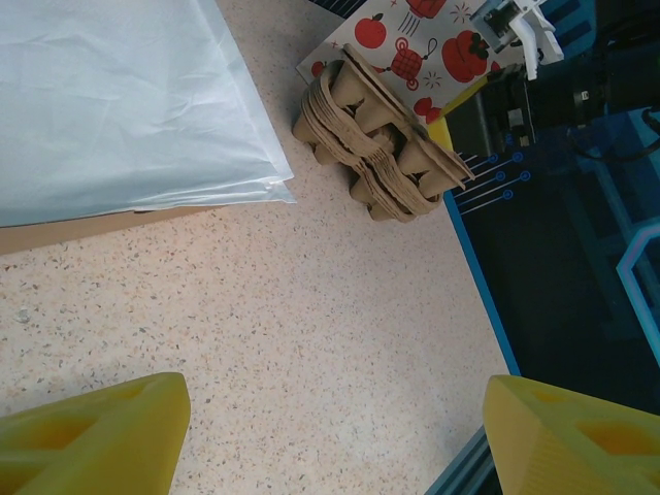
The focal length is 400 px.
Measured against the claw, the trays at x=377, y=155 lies right.
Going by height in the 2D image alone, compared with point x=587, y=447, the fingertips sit higher.
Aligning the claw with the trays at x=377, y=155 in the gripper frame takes 47 mm right and 44 mm down.
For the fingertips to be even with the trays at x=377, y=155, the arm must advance 396 mm.
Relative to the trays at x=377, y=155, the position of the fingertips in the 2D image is lower.
